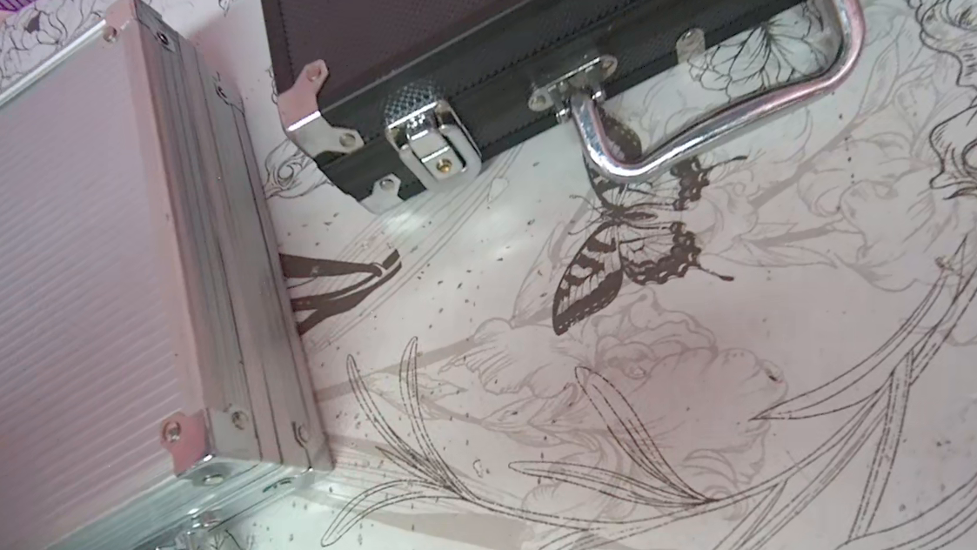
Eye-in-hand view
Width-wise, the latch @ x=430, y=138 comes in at 26 mm.
